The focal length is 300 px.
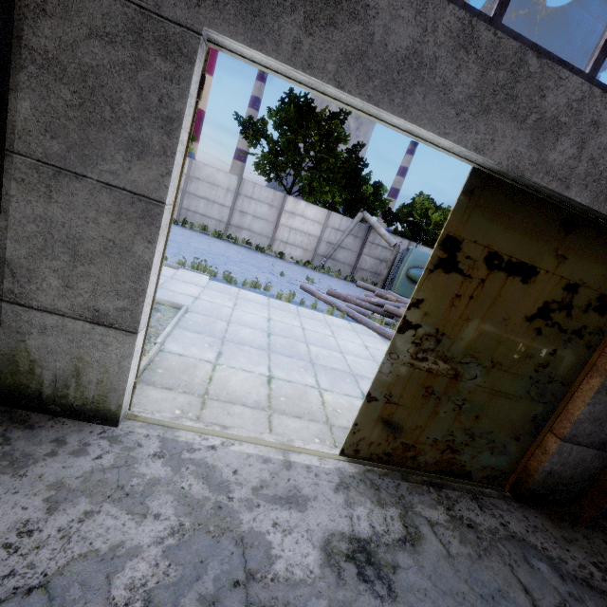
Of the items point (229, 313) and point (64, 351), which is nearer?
point (64, 351)

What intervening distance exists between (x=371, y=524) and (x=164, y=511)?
2.16m

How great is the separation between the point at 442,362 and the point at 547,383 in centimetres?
164

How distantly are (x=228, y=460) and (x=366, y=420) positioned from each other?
1794 millimetres

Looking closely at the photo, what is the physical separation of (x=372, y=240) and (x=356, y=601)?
751 inches

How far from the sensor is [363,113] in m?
2.81

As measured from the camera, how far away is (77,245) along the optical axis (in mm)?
2746

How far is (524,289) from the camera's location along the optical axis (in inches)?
144

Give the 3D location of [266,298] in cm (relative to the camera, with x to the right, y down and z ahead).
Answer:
(-123, -18, 1019)

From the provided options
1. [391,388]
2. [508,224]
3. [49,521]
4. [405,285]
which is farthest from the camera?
[405,285]

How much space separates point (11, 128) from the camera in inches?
95.3

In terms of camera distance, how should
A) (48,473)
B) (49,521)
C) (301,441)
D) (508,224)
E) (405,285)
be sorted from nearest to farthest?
1. (49,521)
2. (48,473)
3. (508,224)
4. (301,441)
5. (405,285)

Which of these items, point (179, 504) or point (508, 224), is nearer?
point (179, 504)

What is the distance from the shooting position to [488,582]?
3166 mm

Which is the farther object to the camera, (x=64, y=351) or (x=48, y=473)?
(x=64, y=351)

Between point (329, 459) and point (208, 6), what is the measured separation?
480cm

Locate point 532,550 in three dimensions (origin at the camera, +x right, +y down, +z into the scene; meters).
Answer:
(2.85, 3.07, 3.77)

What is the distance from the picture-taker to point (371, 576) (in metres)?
2.82

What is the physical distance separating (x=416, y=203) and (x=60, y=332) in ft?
82.9

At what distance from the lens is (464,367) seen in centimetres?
391

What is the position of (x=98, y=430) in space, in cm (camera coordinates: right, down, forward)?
(-222, 137, 328)

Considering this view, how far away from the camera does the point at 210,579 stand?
2385 millimetres

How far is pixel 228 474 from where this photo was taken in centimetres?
331
